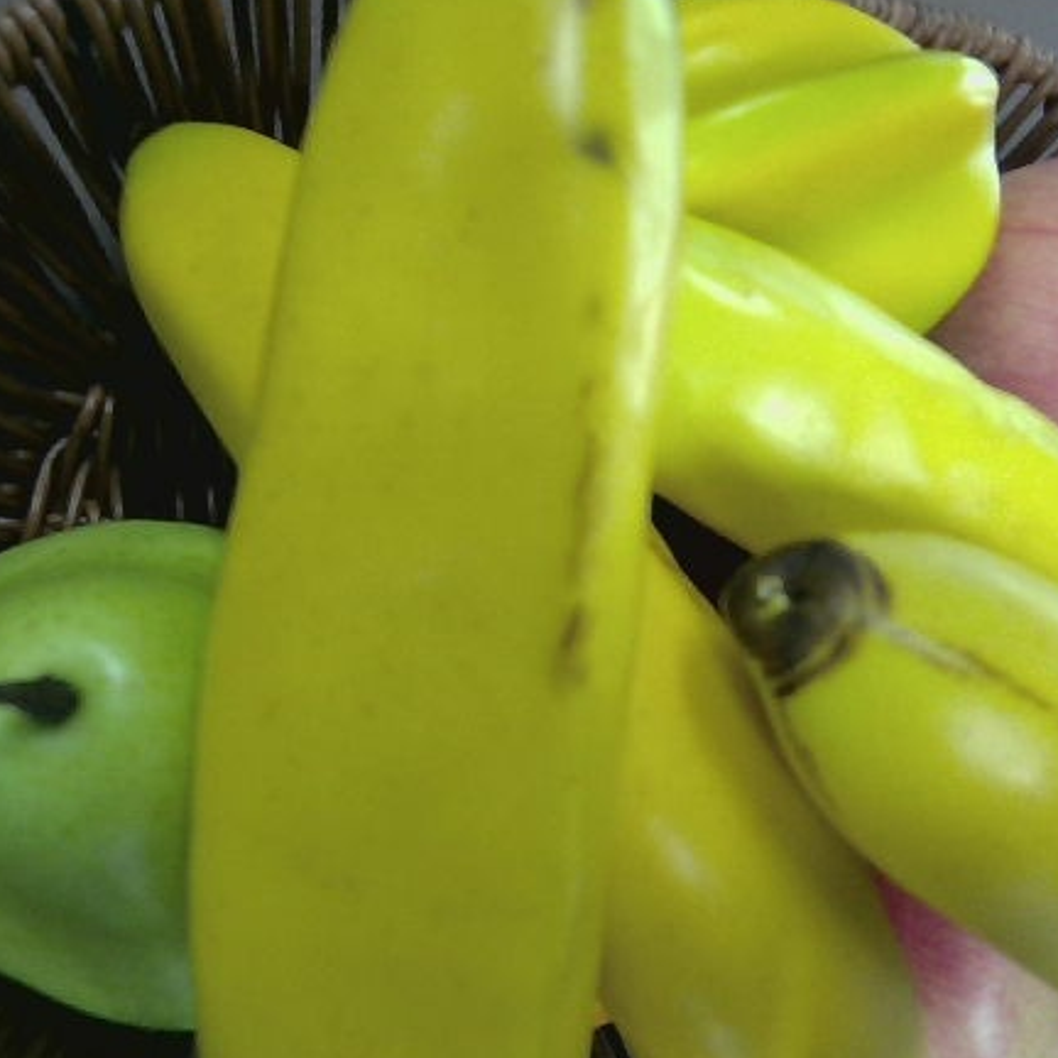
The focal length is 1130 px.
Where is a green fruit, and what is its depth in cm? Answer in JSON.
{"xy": [30, 799], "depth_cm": 11.8}
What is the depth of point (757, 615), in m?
0.121
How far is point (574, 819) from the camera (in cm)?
10.3
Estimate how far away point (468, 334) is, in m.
0.099
